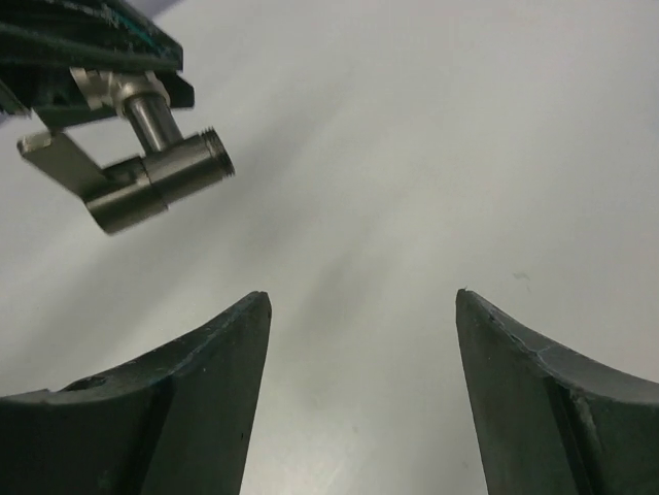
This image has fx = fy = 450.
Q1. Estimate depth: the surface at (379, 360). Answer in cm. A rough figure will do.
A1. Roughly 31 centimeters.

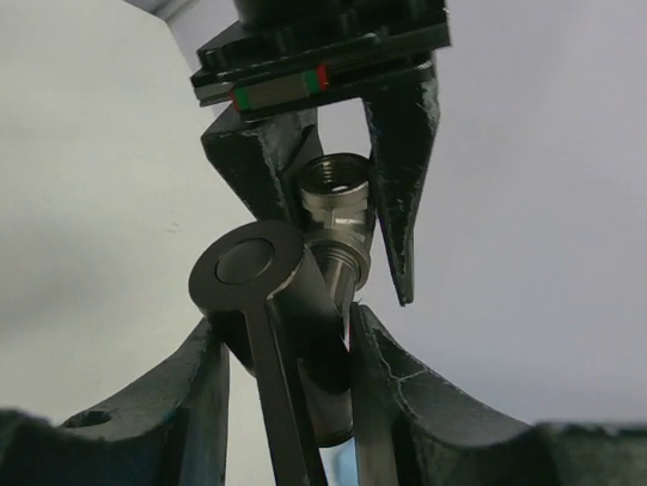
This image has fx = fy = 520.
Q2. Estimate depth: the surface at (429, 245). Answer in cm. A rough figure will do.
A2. Roughly 73 centimeters.

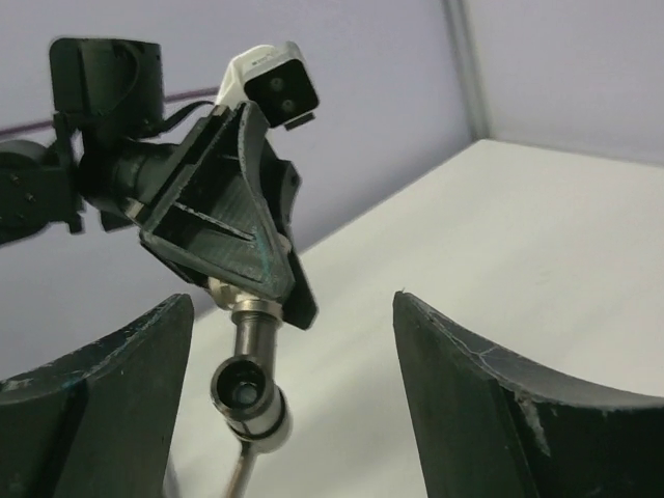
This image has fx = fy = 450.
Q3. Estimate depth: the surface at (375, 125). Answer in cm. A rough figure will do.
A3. Roughly 77 centimeters.

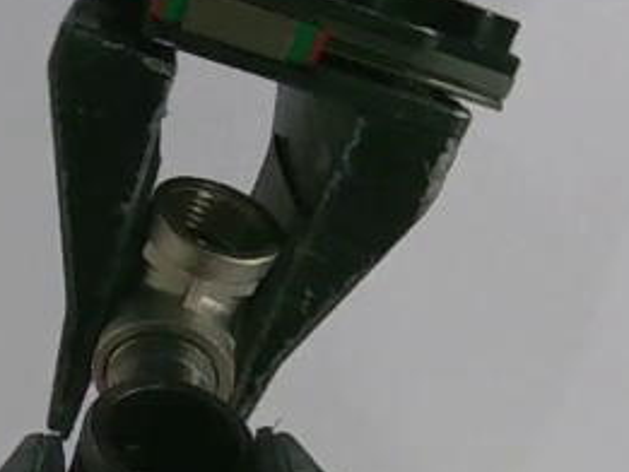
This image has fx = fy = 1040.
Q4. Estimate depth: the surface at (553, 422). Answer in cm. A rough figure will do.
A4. Roughly 79 centimeters.

